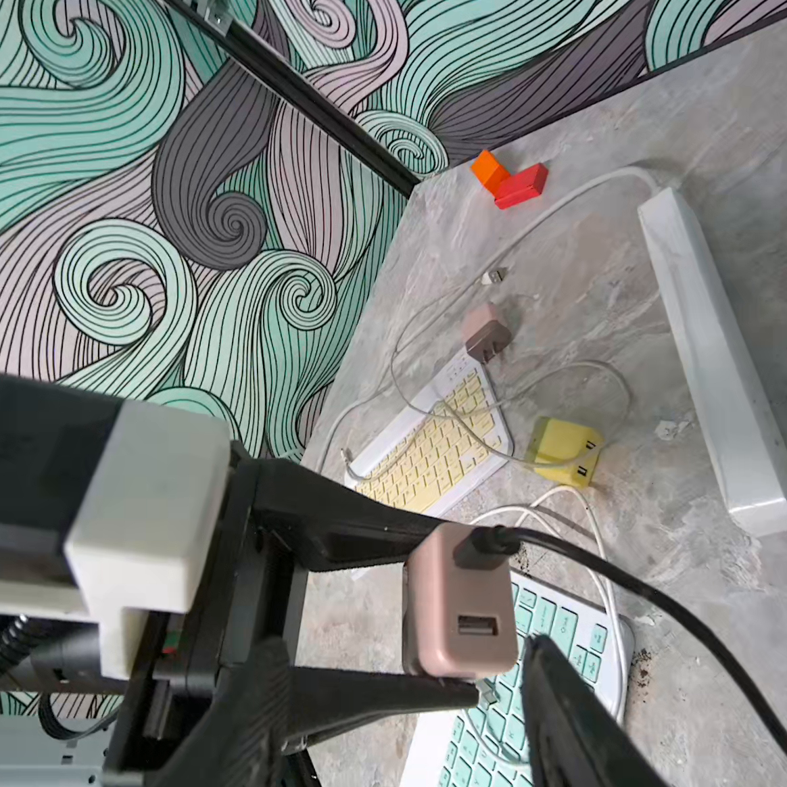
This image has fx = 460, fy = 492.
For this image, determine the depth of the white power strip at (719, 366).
approximately 25.0 cm
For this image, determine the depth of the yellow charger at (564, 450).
approximately 32.7 cm
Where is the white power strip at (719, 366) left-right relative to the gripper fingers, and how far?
right: 17.6 cm
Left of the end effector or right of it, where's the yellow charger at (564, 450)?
right
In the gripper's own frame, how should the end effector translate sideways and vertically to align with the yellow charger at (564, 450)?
right: 11.9 cm; down: 8.8 cm
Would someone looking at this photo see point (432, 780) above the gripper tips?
no
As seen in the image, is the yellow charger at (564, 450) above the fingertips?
yes
